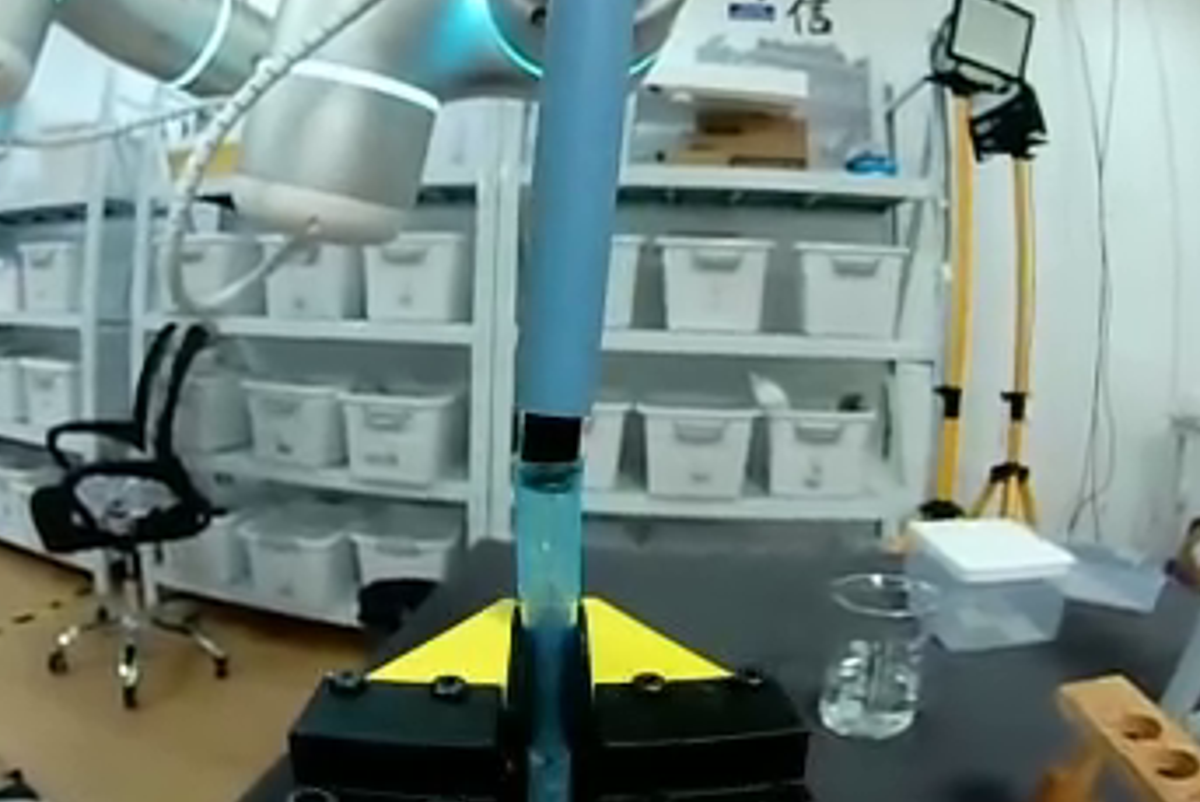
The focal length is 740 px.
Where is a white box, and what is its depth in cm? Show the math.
Location: (715, 274)
Edges: (666, 285), (764, 285)
Span in the image = 764 - 666 = 98 px
True span ≈ 24.8 cm
Distance = focal length * true span / span in the image = 740 * 24.8 / 98 = 187.3 cm
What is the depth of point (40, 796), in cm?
100.4
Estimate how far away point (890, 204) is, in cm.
202.8
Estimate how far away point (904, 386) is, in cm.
208.7
